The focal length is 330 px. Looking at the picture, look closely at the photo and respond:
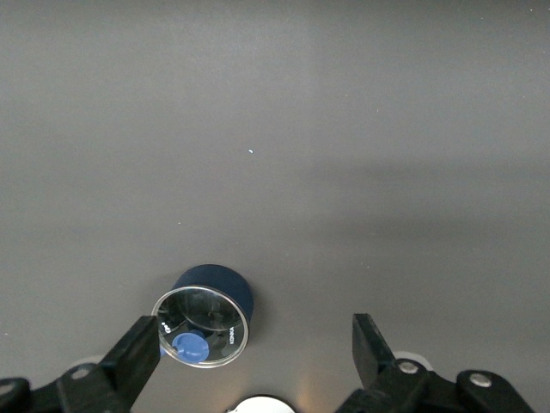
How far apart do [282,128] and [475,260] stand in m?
0.403

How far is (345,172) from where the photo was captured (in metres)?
0.545

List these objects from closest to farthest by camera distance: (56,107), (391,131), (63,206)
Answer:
(391,131) < (56,107) < (63,206)

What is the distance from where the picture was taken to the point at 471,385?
15.5 cm

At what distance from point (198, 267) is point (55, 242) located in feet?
0.946

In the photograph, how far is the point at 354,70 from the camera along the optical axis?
49.2cm

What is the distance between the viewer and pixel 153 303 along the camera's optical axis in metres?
0.673

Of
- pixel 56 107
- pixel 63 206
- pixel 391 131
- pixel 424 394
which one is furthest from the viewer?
pixel 63 206

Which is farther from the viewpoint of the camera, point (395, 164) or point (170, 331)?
point (170, 331)

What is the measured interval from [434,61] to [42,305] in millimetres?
867

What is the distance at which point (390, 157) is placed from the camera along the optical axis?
52.9 cm

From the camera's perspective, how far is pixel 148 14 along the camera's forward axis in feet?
1.612

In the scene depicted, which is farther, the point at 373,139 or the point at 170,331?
the point at 170,331

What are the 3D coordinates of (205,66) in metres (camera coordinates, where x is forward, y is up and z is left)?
(0.509, 0.220, 0.110)

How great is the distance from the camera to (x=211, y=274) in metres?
0.598

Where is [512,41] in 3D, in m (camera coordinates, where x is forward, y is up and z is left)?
(0.460, 0.234, -0.327)

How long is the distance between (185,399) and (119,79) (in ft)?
2.244

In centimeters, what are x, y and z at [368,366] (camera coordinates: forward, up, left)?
(19.7, -9.3, -5.4)

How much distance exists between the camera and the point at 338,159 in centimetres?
53.8

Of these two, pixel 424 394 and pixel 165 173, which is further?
pixel 165 173

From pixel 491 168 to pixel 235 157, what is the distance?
410 mm

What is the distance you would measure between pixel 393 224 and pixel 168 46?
0.460 m

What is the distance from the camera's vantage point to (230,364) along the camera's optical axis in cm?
70.8
